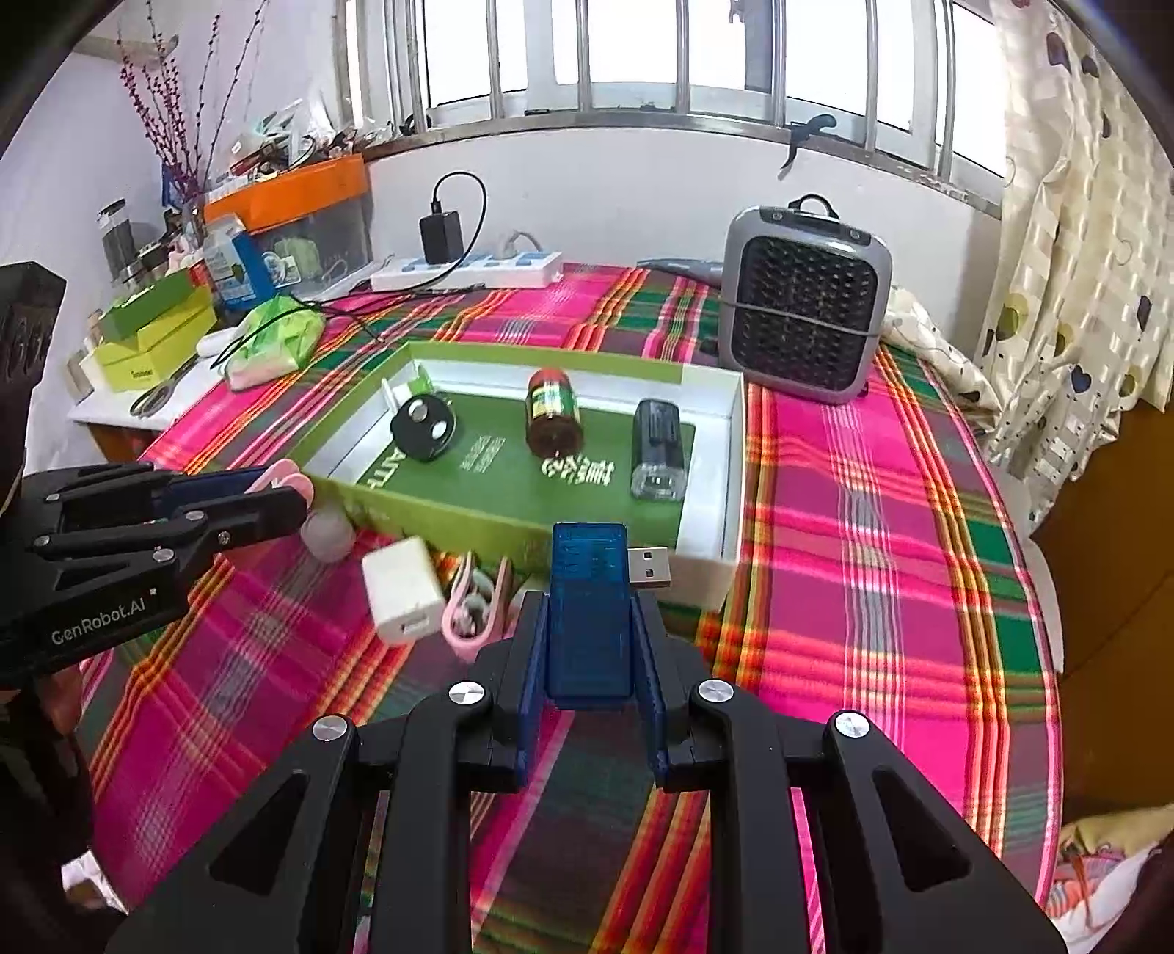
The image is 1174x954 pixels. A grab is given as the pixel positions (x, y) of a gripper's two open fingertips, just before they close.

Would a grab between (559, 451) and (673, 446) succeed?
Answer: No

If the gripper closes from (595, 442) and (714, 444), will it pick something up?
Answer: Yes

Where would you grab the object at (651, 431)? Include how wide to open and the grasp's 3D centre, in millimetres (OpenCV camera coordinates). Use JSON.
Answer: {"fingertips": [[613, 456], [697, 458]], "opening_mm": 47, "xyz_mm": [40, -20, 249]}

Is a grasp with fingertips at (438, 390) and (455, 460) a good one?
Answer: Yes

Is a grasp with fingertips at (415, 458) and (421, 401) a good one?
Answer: No

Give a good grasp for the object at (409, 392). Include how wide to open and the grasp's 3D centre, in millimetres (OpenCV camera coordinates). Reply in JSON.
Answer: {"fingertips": [[379, 450], [461, 412]], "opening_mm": 59, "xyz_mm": [-103, -40, 270]}

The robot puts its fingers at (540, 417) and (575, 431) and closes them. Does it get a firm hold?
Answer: No

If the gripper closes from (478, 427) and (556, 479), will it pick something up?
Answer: No

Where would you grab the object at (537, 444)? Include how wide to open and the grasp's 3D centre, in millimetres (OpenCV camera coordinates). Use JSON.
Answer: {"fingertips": [[511, 428], [593, 420]], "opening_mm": 50, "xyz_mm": [-19, -42, 269]}

